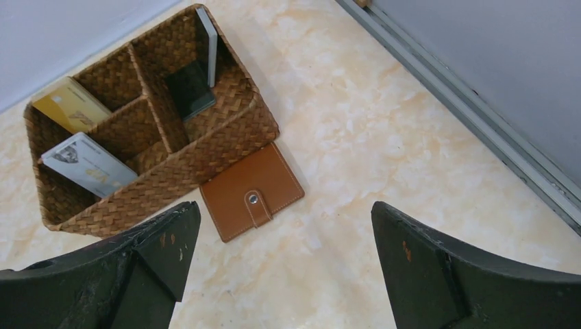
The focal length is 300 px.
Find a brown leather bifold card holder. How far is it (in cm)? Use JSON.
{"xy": [255, 188], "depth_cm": 33.3}
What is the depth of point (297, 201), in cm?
32.7
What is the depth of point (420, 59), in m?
0.369
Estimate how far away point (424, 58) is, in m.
0.365
